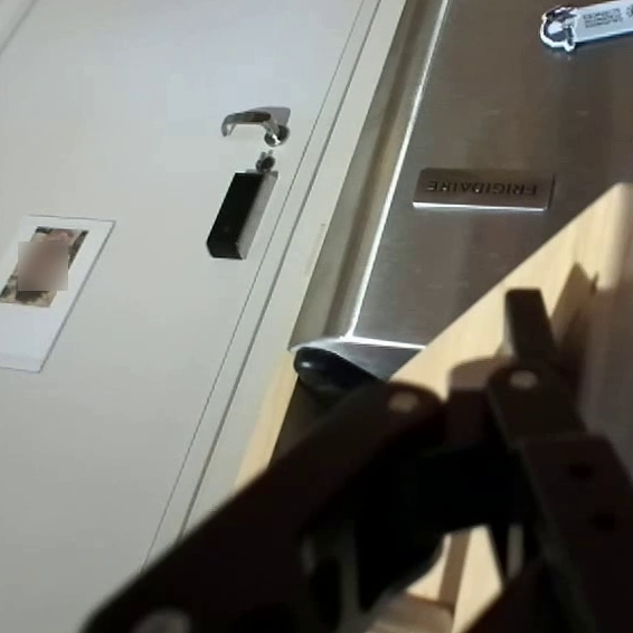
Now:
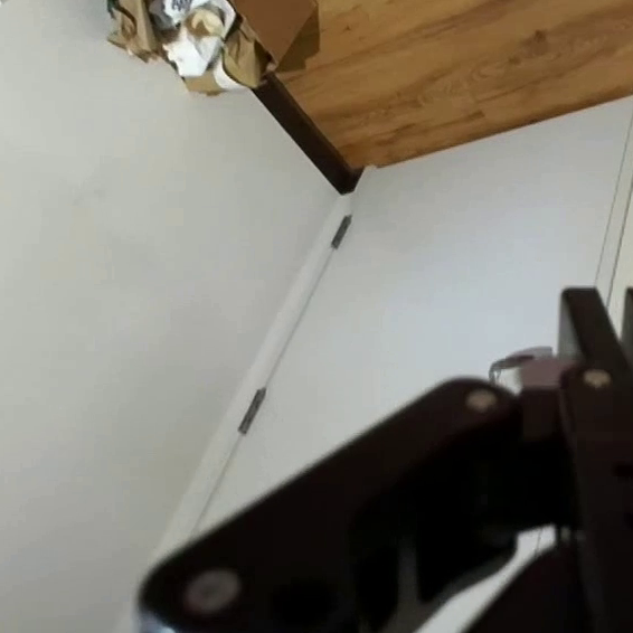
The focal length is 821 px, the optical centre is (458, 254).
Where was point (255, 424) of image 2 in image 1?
out of view
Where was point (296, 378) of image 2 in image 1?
[3, 105]
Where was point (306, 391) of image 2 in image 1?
[14, 120]
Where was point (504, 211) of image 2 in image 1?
out of view
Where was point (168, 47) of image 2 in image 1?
out of view
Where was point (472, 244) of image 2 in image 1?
out of view
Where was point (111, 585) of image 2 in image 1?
out of view
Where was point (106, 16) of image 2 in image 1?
out of view
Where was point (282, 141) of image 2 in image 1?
out of view
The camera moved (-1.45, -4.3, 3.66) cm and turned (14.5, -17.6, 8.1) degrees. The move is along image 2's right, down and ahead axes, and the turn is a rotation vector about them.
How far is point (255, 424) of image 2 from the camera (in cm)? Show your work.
In image 1: out of view, so can't triangulate
Depth by eye: about 219.3 cm
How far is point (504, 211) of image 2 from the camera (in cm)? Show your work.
In image 1: out of view, so can't triangulate
Depth by eye: about 223.3 cm
